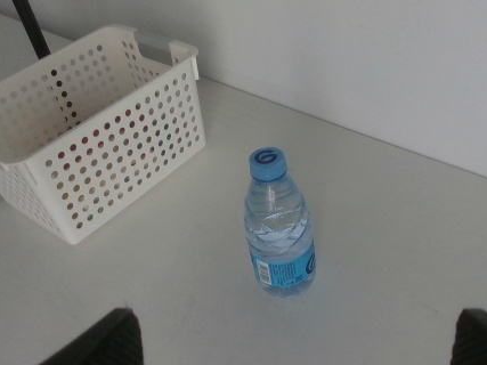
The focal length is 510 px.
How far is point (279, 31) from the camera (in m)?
0.70
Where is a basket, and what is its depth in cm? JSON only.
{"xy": [83, 130], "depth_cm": 54.8}
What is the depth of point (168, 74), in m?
0.62
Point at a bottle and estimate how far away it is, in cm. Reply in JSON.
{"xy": [279, 224], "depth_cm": 45.5}
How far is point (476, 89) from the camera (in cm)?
56.4
